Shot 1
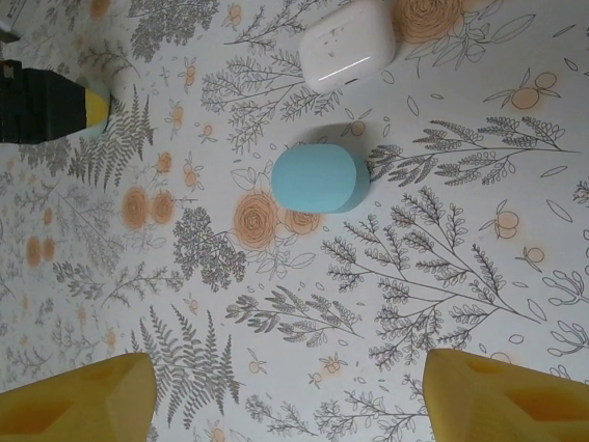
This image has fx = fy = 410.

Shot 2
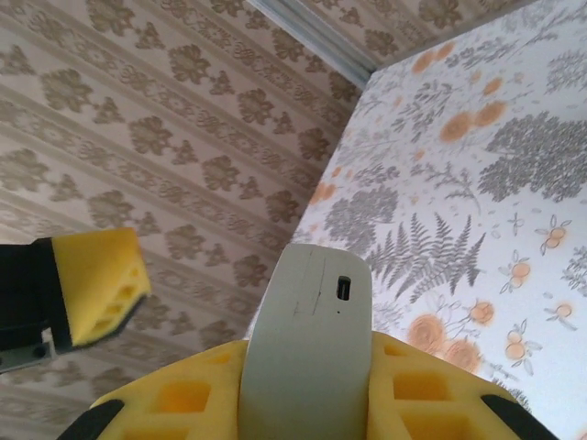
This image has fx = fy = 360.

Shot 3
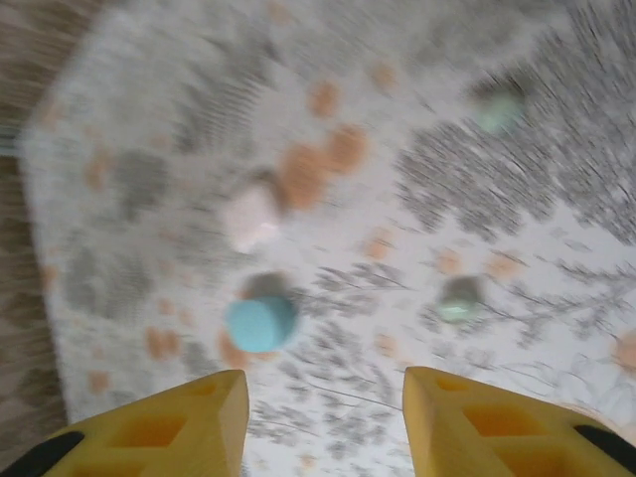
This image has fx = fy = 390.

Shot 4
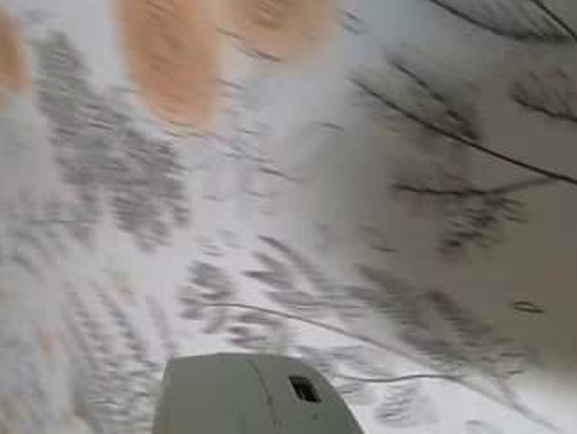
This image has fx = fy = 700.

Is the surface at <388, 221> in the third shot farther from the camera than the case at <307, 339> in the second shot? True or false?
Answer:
true
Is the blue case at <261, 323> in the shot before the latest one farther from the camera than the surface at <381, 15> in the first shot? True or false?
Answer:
true
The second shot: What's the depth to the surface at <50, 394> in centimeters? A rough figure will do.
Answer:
roughly 59 centimeters
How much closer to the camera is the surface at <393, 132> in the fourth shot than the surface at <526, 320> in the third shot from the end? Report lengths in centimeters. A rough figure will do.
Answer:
14 centimeters
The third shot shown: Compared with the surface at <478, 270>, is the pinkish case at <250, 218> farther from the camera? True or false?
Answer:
true
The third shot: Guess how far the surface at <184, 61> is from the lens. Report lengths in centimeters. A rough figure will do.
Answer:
roughly 36 centimeters
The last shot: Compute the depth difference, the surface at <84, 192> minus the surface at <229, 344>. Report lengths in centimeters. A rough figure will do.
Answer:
roughly 4 centimeters
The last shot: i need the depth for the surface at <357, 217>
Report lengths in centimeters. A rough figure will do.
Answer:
roughly 12 centimeters
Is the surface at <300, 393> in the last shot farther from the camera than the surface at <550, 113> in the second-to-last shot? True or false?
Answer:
false
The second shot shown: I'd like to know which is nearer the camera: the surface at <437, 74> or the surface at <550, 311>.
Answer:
the surface at <550, 311>
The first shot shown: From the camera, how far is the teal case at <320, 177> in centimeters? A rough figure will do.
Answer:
roughly 23 centimeters
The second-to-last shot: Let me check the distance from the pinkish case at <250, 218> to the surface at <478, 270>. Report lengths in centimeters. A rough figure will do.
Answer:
roughly 16 centimeters
